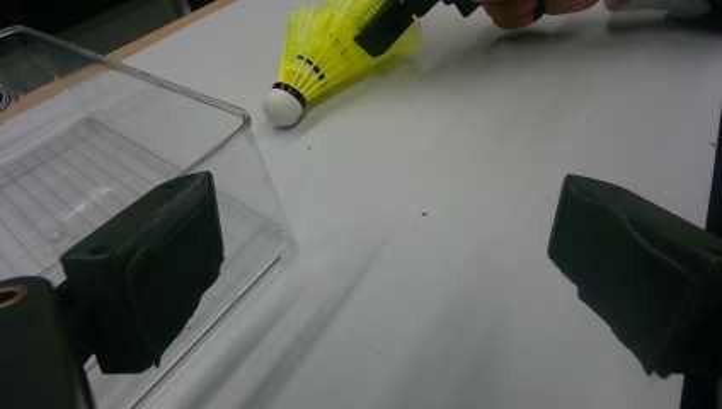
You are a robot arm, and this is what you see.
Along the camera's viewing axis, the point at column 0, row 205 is 24.9 cm out.
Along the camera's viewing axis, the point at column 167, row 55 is 39.5 cm out.
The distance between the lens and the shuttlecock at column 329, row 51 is 26.8 cm.
